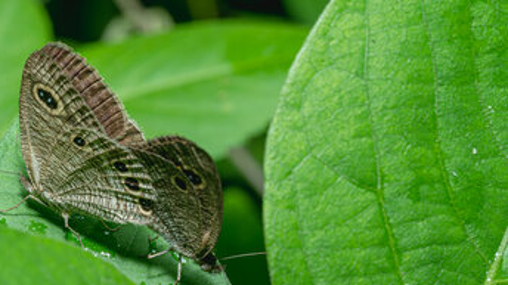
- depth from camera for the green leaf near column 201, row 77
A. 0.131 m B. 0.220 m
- B.
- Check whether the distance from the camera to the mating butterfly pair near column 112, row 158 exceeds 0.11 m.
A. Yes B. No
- A.
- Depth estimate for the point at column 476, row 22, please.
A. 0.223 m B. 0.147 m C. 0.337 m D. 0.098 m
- B.
